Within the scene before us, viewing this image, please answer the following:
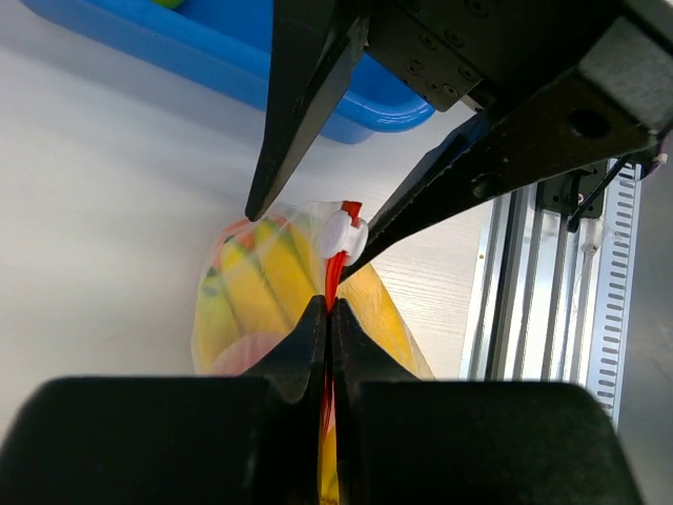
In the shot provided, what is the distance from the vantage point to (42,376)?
0.337 meters

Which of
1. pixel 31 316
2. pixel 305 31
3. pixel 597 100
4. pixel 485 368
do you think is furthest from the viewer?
pixel 485 368

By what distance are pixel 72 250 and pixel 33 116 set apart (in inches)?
4.96

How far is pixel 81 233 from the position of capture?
13.92 inches

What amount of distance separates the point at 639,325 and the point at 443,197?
421mm

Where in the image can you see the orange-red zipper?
(334, 276)

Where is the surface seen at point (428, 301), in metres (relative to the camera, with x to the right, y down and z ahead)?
(0.086, 0.043, 0.391)

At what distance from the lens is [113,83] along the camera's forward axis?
1.218 feet

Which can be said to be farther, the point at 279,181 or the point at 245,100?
the point at 245,100

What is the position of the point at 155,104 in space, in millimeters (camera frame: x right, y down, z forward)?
(-169, -140, 375)

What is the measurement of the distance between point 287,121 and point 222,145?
0.278 metres

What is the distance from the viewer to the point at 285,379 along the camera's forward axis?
0.079m

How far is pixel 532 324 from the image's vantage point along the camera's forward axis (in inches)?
15.87

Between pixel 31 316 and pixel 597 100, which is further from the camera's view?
pixel 31 316

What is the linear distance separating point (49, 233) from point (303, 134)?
12.65 inches

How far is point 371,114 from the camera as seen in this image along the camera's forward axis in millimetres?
271

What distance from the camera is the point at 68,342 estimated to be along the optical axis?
1.123 ft

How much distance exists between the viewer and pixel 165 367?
35.1 cm
